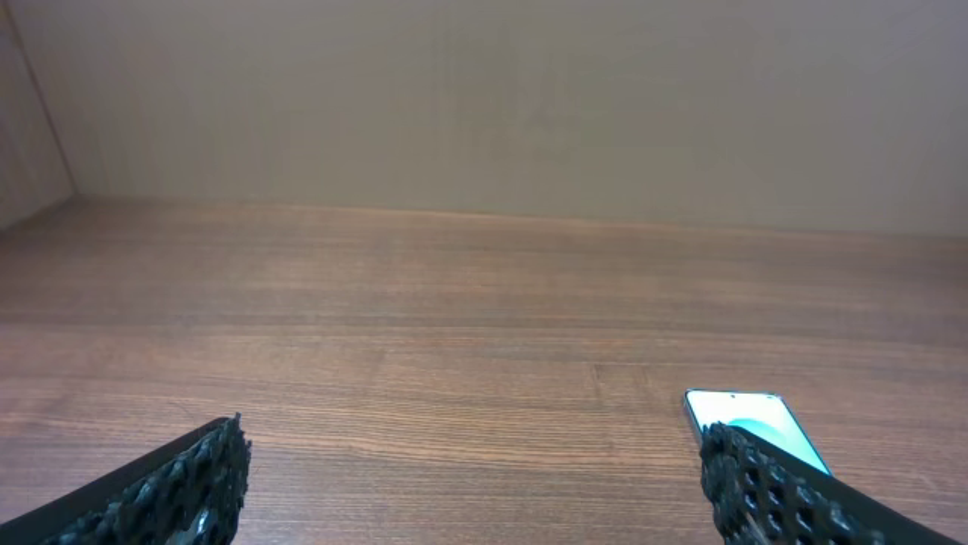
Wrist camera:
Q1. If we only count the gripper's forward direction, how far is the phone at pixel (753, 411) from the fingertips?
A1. Around 191mm forward.

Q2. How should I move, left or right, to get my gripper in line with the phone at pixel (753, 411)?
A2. It's right for the phone at pixel (753, 411).

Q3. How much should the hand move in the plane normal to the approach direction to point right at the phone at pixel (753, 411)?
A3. Go 187mm right and 161mm down.

